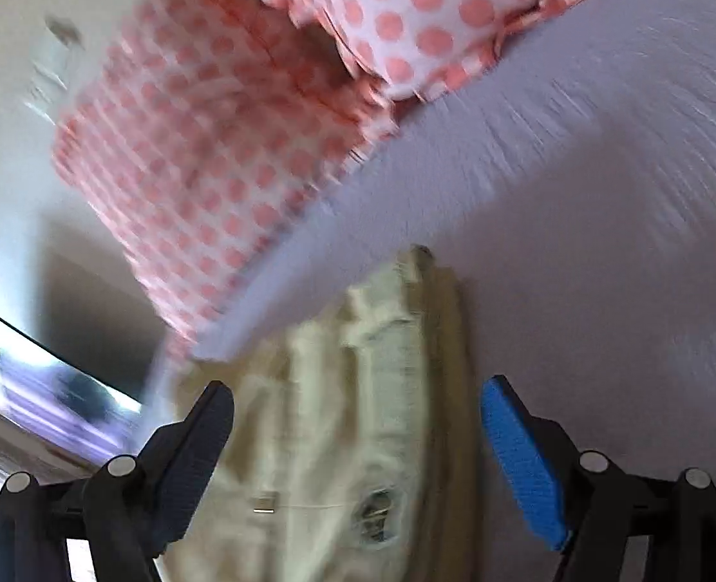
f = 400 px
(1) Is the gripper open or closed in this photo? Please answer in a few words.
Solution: It is open.
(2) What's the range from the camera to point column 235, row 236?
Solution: 44.9 centimeters.
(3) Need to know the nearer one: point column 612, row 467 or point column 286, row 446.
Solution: Point column 612, row 467.
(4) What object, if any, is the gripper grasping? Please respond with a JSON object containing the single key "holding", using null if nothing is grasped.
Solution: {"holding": null}
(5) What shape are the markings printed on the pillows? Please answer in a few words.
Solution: Round dots.
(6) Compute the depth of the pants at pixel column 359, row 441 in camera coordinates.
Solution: 15.9 centimeters.
